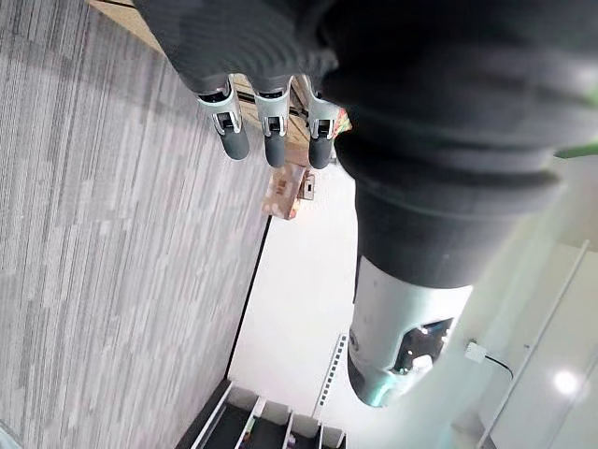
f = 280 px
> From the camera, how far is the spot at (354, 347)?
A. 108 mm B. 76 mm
A
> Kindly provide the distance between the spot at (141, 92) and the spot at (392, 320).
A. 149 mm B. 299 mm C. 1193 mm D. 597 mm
C
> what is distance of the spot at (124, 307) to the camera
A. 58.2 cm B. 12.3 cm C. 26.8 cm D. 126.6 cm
D
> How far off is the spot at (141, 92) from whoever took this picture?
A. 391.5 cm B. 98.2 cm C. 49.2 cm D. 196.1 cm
B
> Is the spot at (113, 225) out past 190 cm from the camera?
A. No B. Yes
A
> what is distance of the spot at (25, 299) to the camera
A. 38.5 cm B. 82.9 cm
B
